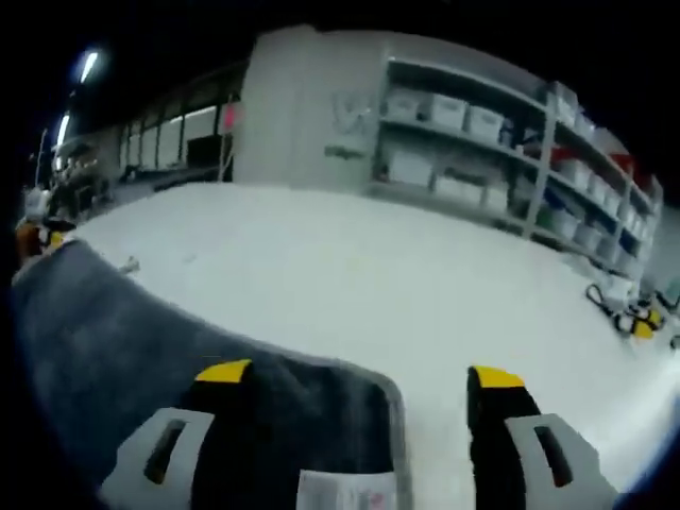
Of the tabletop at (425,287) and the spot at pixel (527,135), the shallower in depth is the tabletop at (425,287).
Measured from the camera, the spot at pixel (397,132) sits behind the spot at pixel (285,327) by 184 cm.
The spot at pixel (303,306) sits 20 cm from the camera.
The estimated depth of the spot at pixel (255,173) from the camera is 231 cm.
